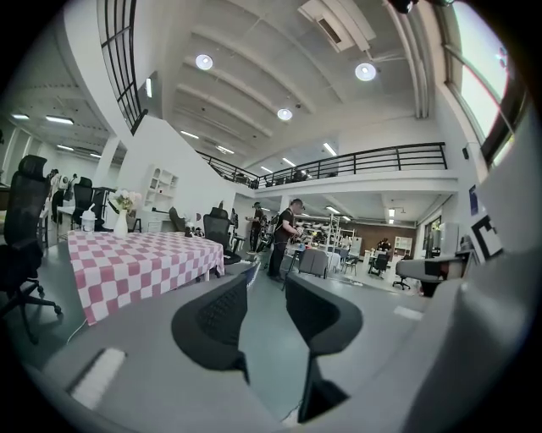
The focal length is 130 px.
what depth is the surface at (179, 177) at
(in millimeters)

3330 millimeters

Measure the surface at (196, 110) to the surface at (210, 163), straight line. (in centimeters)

276.5 centimeters

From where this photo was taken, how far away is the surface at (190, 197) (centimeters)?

364.3 centimeters

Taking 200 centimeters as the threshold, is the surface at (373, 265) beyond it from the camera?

Yes

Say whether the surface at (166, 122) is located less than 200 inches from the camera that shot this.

Yes

